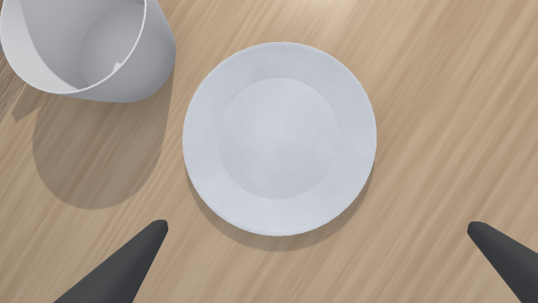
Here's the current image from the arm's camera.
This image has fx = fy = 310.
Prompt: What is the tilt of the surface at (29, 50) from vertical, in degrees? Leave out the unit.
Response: 8

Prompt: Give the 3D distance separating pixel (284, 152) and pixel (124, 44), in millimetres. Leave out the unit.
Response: 189

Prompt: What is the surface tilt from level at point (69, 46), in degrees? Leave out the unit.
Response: 78

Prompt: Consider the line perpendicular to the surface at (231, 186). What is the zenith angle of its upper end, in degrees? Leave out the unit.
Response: 16

